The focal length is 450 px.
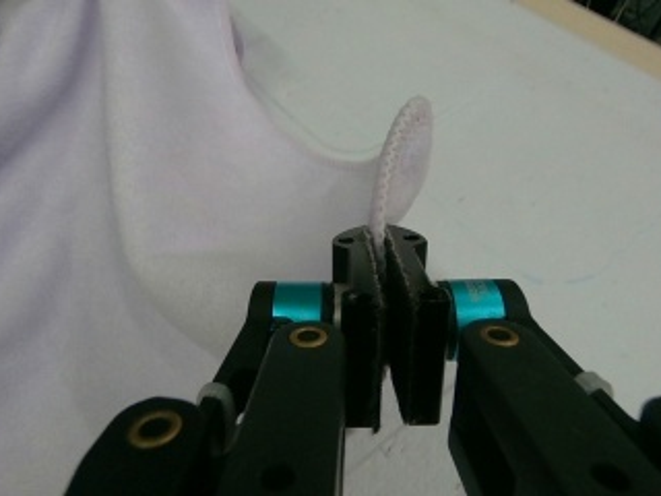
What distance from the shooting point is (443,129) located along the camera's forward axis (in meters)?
0.285

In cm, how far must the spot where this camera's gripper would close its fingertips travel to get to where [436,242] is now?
13.2

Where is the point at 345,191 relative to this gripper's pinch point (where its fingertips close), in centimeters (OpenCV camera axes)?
(-0.1, -3.4, 11.0)

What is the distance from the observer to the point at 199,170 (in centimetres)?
22.8

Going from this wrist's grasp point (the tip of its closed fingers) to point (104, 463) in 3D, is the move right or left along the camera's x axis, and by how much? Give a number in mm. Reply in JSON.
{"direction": "left", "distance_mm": 33}

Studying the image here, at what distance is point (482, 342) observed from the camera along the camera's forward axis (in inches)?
2.70

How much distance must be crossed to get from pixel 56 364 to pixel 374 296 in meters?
0.179

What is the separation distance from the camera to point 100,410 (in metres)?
0.187

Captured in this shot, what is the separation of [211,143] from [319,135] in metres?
0.074

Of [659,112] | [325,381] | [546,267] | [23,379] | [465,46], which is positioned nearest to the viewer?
[325,381]

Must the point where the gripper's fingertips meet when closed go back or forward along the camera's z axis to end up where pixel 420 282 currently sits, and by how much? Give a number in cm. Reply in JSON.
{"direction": "back", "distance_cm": 2.8}

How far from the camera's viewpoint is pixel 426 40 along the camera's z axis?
34.0 centimetres

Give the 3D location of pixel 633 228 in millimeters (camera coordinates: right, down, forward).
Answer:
(164, -11, 242)

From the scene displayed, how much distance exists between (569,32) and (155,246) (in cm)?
34.7

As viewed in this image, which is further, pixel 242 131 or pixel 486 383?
pixel 242 131

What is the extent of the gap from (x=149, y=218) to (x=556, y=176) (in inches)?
8.92

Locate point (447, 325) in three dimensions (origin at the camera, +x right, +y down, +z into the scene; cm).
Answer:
(2.1, 1.4, 7.9)

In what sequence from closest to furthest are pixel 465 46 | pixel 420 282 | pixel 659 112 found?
pixel 420 282 < pixel 659 112 < pixel 465 46

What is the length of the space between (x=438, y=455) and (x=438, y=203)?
0.131m

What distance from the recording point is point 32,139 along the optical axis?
249 millimetres

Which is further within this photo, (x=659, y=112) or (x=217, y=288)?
(x=659, y=112)

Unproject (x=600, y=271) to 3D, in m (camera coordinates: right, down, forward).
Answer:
(0.136, 0.012, 0.226)

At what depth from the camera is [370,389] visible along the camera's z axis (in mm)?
81

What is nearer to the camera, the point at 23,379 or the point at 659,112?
the point at 23,379

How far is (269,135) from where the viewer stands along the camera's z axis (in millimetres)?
243

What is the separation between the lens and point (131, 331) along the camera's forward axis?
0.207 meters

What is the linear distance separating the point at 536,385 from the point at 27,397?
209 millimetres
